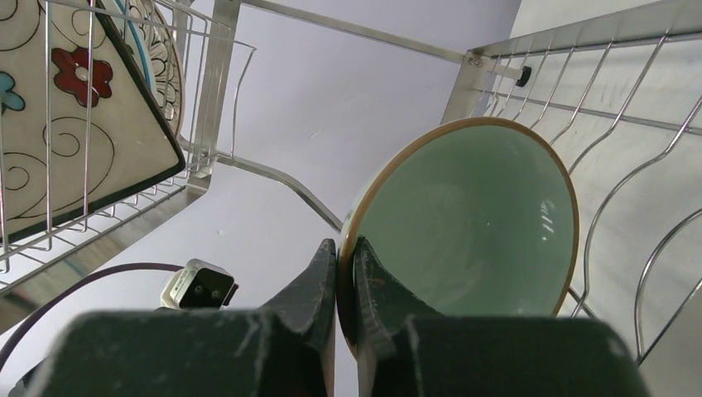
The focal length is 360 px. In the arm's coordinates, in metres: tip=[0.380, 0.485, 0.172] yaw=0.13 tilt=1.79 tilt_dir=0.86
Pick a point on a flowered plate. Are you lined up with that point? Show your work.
Flowered plate: at (135, 155)
Spot straight below the gripper: (698, 348)
Offset right in the image ≈ 0.003 m
Offset up in the image ≈ 0.103 m
Image right, in the arm's axes = (cos(yaw), sin(yaw)) = (cos(0.13), sin(0.13)) = (0.992, 0.130)
Image up, in the arm's axes = (-sin(yaw), cos(yaw)) = (-0.130, 0.992)
Move = offset right * image right + offset up * image up = 0.003 * (0.992, 0.130) + 0.103 * (-0.130, 0.992) = (-0.010, 0.103) m
Target = tip + move = (0.380, 0.485) + (-0.010, 0.103) = (0.370, 0.588) m
Length of the move = sqrt((-0.010)^2 + 0.103^2) = 0.103 m
Lined up (within 0.02 m)? 0.103 >= 0.02, so no
